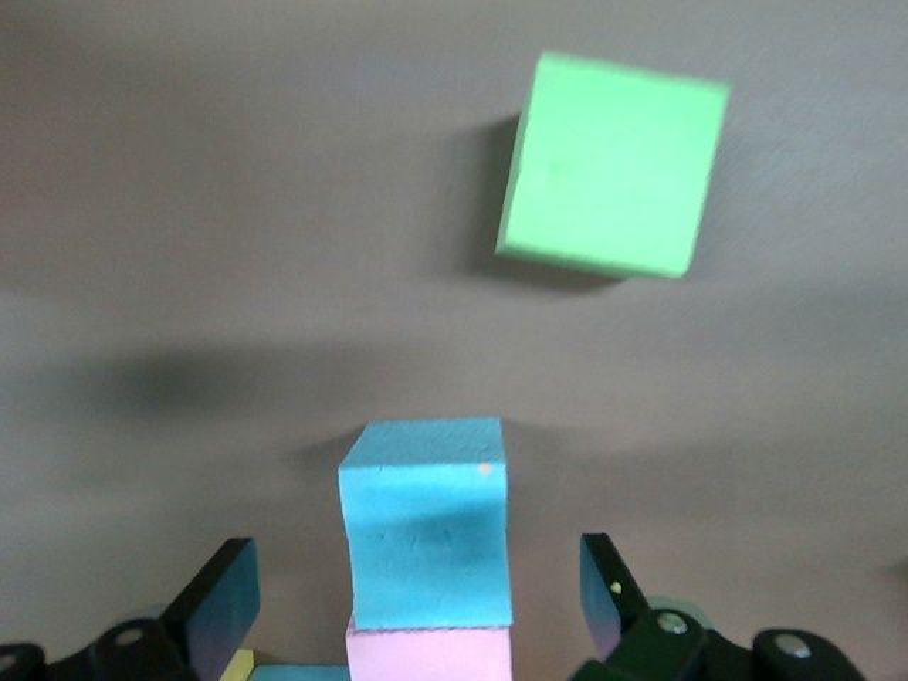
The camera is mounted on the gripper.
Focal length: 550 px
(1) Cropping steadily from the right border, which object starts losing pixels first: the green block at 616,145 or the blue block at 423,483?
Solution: the green block
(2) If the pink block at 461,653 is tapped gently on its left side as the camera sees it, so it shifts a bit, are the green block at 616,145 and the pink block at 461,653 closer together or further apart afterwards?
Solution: closer together
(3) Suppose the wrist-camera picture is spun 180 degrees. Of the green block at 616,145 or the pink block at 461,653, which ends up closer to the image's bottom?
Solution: the green block
